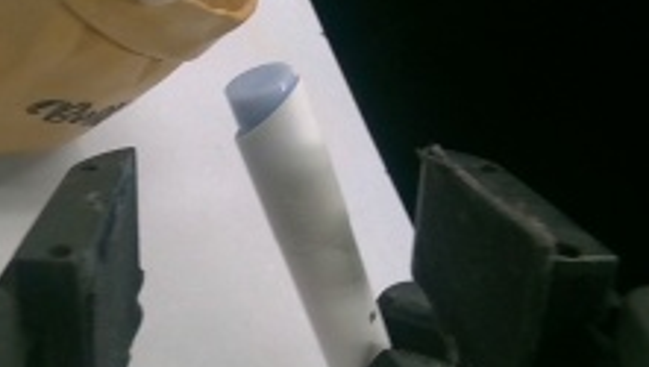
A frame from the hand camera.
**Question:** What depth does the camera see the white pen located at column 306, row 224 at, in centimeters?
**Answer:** 10.6 centimeters

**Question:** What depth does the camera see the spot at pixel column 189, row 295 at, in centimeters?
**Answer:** 22.3 centimeters

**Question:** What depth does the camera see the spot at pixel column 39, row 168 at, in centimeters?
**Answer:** 18.2 centimeters

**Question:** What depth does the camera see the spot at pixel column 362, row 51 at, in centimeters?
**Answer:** 116.9 centimeters

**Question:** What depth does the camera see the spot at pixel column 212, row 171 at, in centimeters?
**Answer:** 27.6 centimeters

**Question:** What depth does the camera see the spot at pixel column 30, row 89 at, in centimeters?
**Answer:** 13.7 centimeters

